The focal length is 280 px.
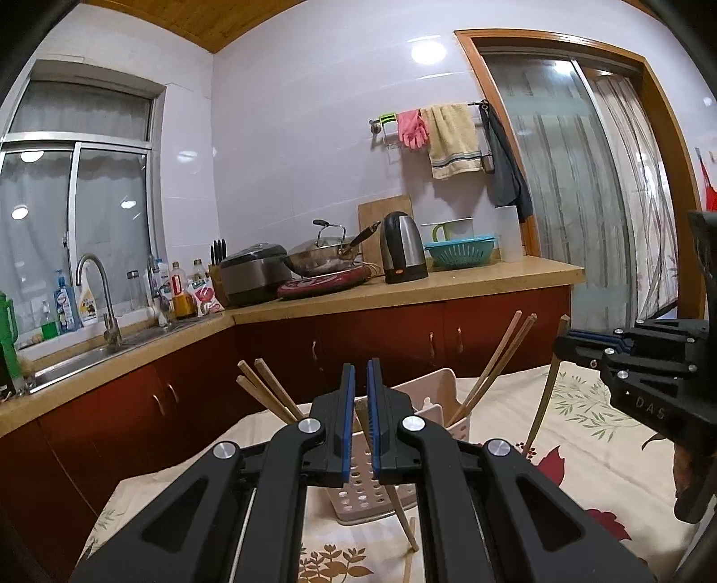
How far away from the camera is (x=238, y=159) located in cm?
144.9

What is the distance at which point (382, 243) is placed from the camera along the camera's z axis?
885 millimetres

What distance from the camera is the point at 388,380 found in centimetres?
79.2

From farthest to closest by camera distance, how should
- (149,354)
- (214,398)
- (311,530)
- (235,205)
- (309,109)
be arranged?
(235,205)
(309,109)
(214,398)
(149,354)
(311,530)

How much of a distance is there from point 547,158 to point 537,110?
314mm

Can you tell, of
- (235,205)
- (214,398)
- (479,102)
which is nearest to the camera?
(214,398)

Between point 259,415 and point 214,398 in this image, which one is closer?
point 259,415

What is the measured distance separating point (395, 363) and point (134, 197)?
165.9 cm

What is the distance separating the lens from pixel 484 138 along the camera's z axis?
1.000 metres

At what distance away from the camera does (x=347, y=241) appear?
0.993 m

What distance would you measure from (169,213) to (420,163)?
4.474 feet

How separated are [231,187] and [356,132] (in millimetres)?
868

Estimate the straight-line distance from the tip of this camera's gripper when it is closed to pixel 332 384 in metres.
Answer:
0.773

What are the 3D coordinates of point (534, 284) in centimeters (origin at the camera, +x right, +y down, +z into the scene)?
(44.8, -4.4, 60.1)

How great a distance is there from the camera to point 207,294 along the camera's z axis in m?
1.108

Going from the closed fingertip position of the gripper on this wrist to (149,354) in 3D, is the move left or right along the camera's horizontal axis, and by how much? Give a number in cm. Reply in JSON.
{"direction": "left", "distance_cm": 57.6}

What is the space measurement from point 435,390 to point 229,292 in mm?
1001

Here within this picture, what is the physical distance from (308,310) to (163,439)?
603mm

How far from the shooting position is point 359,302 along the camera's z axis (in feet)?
2.510

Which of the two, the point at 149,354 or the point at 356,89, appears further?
the point at 356,89

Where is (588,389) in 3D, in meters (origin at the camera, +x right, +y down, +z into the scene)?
(0.437, 0.169, 0.368)

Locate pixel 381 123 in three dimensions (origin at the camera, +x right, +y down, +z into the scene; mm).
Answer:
(102, -840, 1103)

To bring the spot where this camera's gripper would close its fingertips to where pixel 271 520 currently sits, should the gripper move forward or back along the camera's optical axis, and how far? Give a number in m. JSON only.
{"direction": "back", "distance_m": 0.092}

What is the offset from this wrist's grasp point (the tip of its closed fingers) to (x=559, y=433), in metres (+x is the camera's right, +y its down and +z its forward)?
(0.308, 0.169, 0.173)

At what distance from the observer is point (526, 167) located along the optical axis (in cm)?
118.4

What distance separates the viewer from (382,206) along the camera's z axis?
1.231 meters

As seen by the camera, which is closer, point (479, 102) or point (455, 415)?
point (455, 415)
